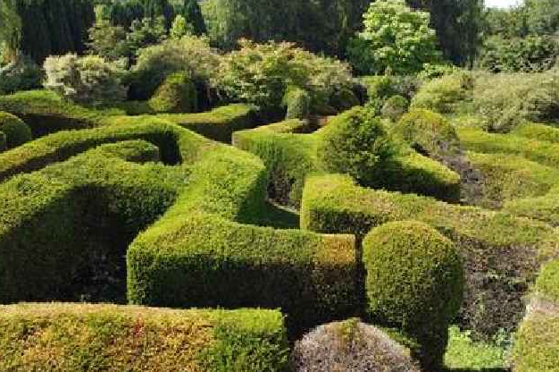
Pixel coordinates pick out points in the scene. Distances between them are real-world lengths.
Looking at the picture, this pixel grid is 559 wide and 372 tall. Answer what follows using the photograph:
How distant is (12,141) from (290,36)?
30104mm

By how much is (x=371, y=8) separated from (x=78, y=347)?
128ft

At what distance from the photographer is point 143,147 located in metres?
13.3

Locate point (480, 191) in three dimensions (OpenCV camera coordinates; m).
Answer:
(5.03, 0.15, 15.27)

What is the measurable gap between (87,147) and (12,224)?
18.7 ft

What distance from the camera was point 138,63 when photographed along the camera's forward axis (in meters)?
26.3

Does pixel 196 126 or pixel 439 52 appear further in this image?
pixel 439 52

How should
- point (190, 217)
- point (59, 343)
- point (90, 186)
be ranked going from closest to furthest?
point (59, 343) < point (190, 217) < point (90, 186)

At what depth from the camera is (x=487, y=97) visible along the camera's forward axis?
21.3 metres

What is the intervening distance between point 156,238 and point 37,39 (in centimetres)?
3421

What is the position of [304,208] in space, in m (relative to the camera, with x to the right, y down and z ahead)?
(0.45, 0.41, 10.89)

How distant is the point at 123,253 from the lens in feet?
35.1

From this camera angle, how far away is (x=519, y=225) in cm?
1004

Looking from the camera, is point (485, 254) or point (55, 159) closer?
point (485, 254)

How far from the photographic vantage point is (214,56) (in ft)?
89.2

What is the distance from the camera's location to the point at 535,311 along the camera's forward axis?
24.1 feet

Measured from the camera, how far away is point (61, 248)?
981cm

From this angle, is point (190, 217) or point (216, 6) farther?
point (216, 6)

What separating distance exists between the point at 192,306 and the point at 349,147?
562 cm

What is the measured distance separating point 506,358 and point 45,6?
38336 mm

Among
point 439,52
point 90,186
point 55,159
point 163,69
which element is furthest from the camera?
point 439,52

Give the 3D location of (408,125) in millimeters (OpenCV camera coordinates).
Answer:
(3655, -1707, 17296)

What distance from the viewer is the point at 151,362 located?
596 centimetres
